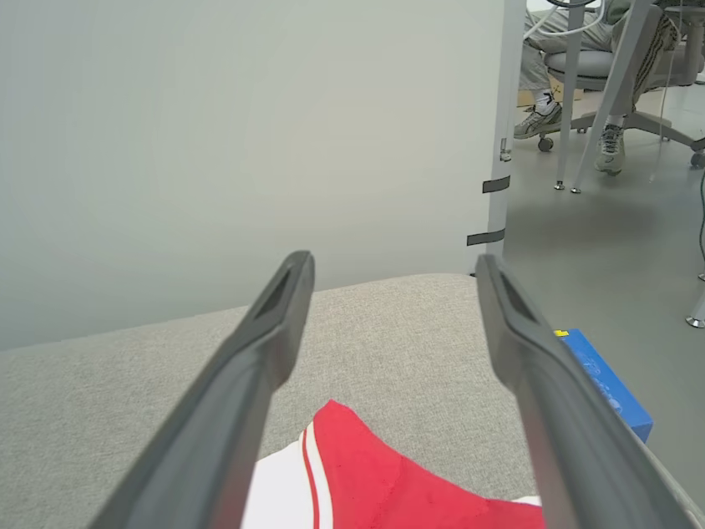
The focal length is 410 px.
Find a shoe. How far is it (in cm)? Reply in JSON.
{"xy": [610, 158], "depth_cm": 150.1}
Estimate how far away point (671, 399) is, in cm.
74.3
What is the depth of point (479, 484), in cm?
25.3
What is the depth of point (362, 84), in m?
0.530
